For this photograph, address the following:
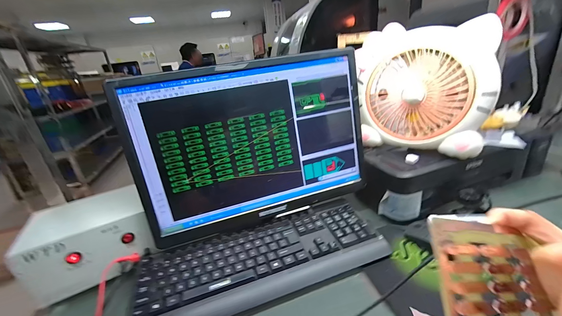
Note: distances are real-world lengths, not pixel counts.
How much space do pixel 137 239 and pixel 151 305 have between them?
14.7 centimetres

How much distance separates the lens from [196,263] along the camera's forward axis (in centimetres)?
42.8

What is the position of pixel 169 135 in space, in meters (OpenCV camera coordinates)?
(-0.189, -0.039, 0.410)

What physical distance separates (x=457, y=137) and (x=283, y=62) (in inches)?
14.77

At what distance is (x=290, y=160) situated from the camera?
482mm

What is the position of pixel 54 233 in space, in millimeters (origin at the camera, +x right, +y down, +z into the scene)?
(-447, 150, 478)

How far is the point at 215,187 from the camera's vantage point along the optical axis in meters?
0.82

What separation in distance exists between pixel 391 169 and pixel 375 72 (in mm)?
224

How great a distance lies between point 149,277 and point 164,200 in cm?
12.9

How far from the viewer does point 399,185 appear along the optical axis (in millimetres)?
482

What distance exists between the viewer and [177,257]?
0.45 meters

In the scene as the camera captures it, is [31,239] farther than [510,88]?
No

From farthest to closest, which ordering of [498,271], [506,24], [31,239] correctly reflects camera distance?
1. [506,24]
2. [31,239]
3. [498,271]

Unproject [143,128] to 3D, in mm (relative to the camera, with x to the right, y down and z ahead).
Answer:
(-224, -48, 395)

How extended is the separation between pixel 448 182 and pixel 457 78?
0.768 feet

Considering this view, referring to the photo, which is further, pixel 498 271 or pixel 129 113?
pixel 129 113

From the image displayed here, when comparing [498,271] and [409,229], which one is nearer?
[498,271]

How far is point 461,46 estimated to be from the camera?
435 mm

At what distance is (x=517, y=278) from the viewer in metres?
0.17

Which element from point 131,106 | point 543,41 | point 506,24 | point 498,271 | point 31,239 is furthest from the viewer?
point 543,41

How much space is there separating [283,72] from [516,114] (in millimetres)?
640

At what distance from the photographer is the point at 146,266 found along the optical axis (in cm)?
43.3

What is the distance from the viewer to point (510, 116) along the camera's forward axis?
0.64 m
